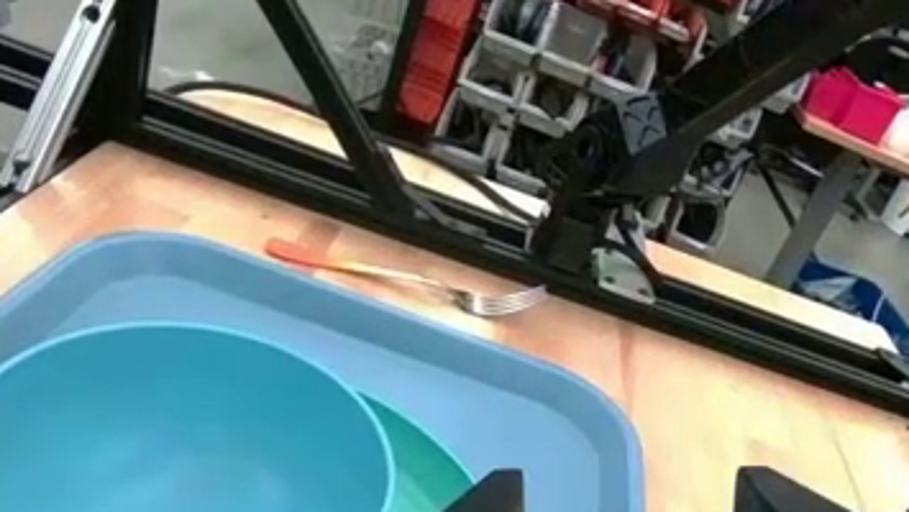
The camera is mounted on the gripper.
Prompt: Can you tell if your hand is to the left of the tray at (518, 416)? Answer in JSON.
Response: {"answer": false}

Prompt: From the camera's view, compared with the tray at (518, 416), is the bowl at (170, 464) right or left? Answer in JSON.
Response: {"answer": "left"}

Prompt: If the robot picked up the tray at (518, 416) and carried it to the bowl at (170, 464), would that object end up farther from the camera or closer to it than where it started? Answer in JSON.
Response: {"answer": "closer"}

